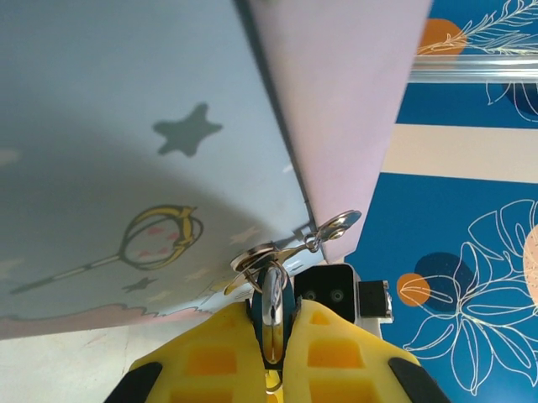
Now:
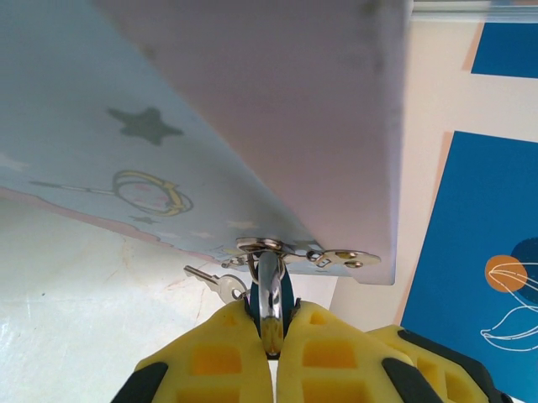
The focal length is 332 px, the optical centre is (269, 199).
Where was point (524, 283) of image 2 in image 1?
[429, 295]
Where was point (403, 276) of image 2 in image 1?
hidden
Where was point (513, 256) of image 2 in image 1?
[416, 272]
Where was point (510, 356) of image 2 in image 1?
[429, 364]
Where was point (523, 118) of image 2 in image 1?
[403, 155]
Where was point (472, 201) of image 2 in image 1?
[376, 229]
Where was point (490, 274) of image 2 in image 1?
[401, 291]
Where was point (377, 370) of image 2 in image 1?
on the gripper
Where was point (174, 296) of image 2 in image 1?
[92, 352]
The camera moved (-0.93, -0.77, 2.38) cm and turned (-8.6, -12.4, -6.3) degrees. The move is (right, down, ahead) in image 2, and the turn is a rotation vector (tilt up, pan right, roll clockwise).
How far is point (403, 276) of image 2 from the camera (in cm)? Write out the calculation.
Match in image 1: hidden, so can't triangulate
Depth ≈ 61.1 cm
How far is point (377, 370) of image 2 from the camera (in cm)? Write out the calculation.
Match in image 1: it moves with the camera, so can't triangulate
Depth ≈ 5.9 cm
